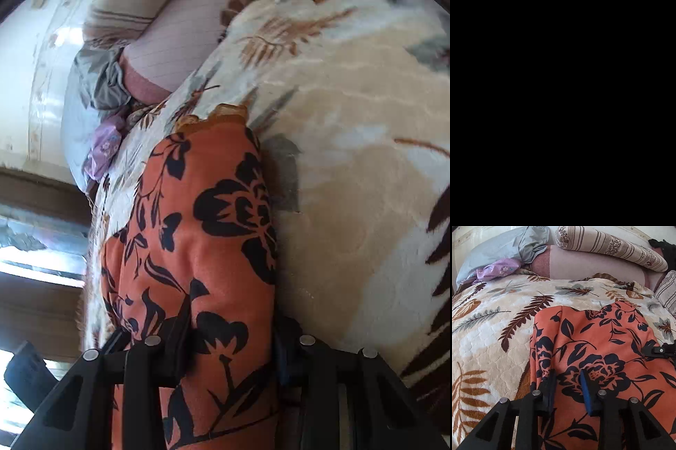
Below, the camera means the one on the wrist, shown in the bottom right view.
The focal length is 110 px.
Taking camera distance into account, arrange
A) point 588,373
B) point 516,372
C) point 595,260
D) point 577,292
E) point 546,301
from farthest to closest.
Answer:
point 595,260, point 577,292, point 546,301, point 516,372, point 588,373

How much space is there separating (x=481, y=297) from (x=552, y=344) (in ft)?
1.299

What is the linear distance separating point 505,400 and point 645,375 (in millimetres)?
145

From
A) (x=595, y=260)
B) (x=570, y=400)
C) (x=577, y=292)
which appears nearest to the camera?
(x=570, y=400)

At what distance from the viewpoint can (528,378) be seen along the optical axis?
138 millimetres

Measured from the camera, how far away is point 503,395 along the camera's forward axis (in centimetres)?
11.2

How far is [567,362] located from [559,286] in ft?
1.180

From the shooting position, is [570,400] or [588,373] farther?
[588,373]

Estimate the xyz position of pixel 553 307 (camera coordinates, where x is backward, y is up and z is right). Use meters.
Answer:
(-0.156, 0.045, -0.015)

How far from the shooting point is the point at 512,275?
1.388 ft

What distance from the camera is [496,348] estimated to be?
16.4 centimetres

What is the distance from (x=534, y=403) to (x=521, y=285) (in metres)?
0.438

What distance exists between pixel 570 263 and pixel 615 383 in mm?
561

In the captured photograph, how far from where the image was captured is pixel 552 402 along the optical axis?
7.4 centimetres

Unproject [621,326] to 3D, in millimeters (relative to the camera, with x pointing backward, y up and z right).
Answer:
(-155, 20, 90)

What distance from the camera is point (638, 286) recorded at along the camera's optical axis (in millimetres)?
468

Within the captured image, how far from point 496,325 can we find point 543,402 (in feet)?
0.677

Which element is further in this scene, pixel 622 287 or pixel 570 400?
pixel 622 287

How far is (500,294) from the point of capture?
32.4cm

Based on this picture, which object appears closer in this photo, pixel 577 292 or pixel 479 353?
pixel 479 353

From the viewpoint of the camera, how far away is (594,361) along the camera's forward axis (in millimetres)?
118

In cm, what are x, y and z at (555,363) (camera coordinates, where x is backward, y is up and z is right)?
(-11.4, -2.8, -0.9)

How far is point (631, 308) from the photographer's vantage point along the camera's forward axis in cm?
18.0
